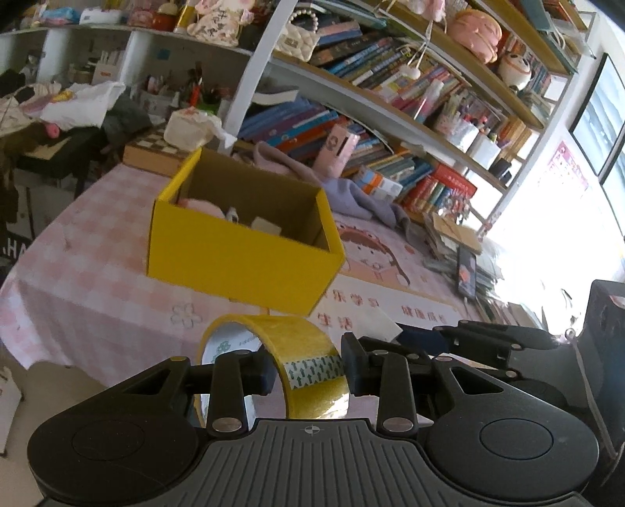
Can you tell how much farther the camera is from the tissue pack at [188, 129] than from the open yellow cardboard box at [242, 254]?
Roughly 19.6 centimeters farther from the camera.
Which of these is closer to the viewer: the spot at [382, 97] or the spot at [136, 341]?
The spot at [136, 341] is closest.
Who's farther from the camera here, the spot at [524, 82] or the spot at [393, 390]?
The spot at [524, 82] is more distant.
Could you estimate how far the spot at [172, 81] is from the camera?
Depth: 76.8 centimeters.
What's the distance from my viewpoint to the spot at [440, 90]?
70.5 centimeters from the camera.
